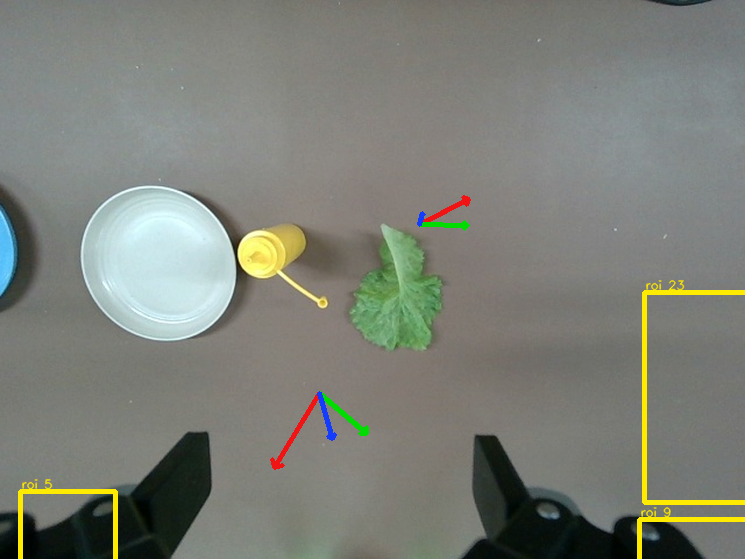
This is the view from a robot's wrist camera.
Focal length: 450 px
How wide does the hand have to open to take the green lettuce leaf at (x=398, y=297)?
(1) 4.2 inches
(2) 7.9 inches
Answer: 1
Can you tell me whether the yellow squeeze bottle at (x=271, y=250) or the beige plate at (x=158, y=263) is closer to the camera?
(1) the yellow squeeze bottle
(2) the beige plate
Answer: 1
